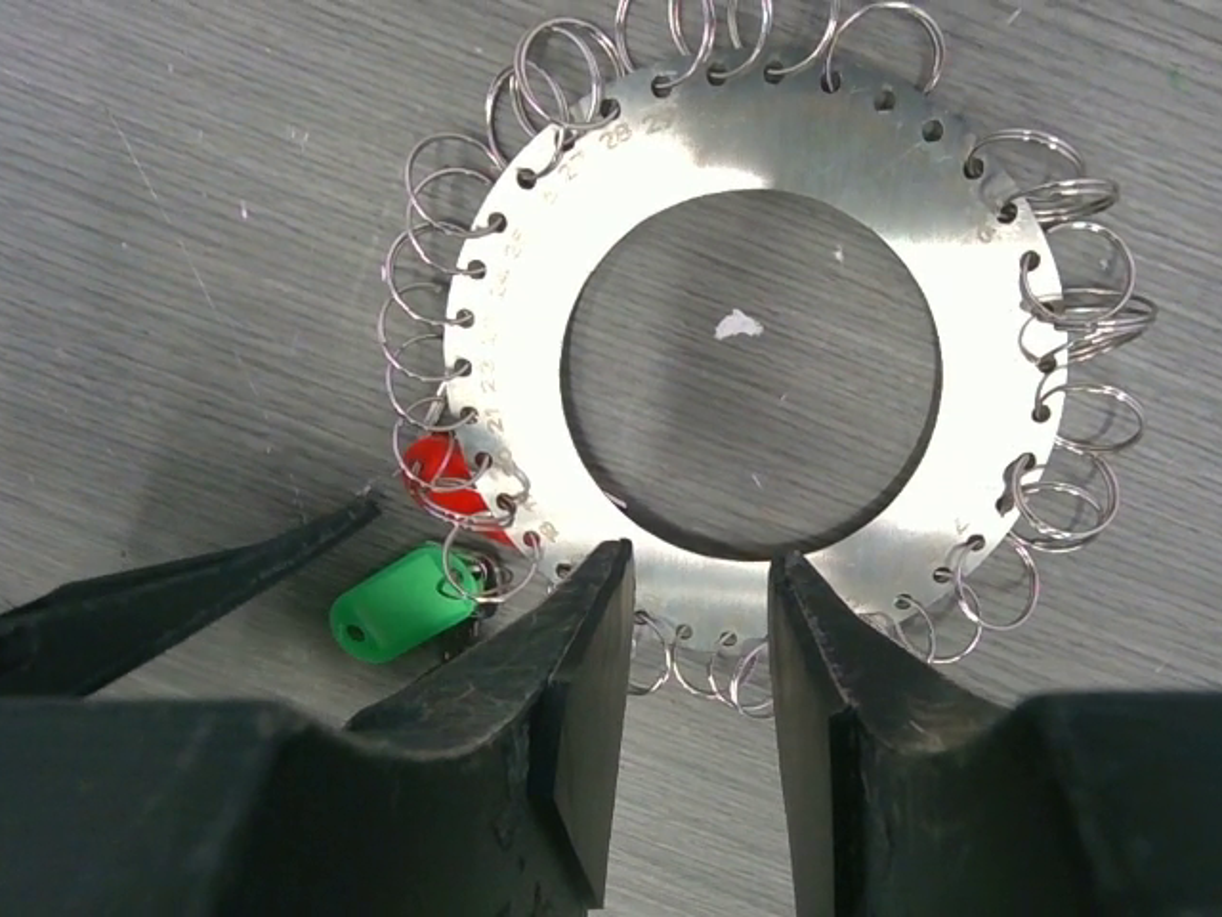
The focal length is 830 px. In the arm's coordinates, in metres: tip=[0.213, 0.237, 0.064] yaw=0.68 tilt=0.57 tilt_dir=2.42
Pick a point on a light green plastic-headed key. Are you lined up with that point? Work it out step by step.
Light green plastic-headed key: pixel (400, 606)
Spot straight below the gripper: (724, 475)
Gap right in the picture ≈ -0.085 m
Gap up in the picture ≈ -0.039 m
Picture right, in the arm's axes = (cos(yaw), sin(yaw)) = (cos(0.68), sin(0.68)) = (0.778, 0.629)
Picture up, in the arm's axes = (-sin(yaw), cos(yaw)) = (-0.629, 0.778)
Move = gap right · picture right + gap up · picture up = -0.085 · (0.778, 0.629) + (-0.039) · (-0.629, 0.778) = (-0.042, -0.084) m
Goal = tip + move = (0.213, 0.237) + (-0.042, -0.084) = (0.171, 0.153) m
Distance to move = √((-0.042)² + (-0.084)²) = 0.094 m
Lined up (within 0.02 m)? 0.094 ≥ 0.02, so no
